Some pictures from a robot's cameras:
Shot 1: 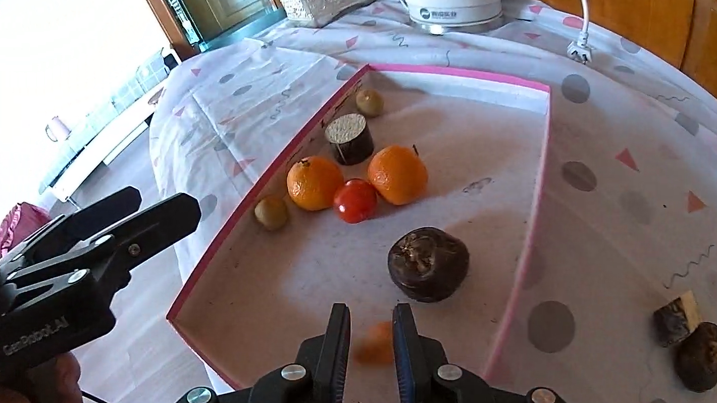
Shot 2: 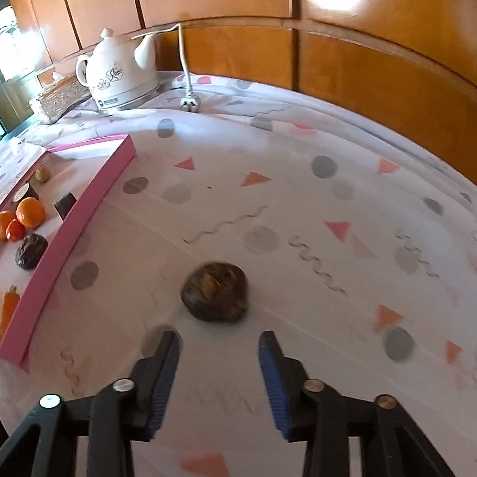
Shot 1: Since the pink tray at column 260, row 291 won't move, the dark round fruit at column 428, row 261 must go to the left in the image to meet it.
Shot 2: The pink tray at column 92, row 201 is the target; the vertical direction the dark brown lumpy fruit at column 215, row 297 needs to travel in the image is up.
